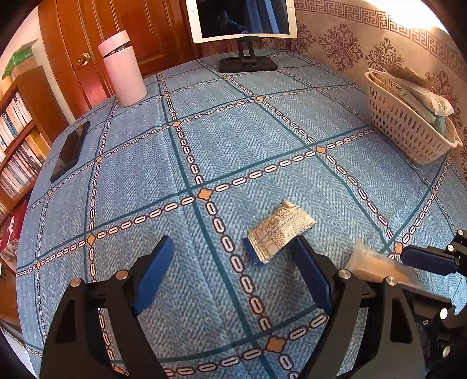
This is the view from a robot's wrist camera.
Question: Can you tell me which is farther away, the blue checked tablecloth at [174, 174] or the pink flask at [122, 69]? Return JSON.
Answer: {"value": "pink flask"}

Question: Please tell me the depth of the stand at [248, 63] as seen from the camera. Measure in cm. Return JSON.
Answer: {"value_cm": 33}

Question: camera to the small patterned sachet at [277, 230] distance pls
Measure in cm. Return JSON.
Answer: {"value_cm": 11}

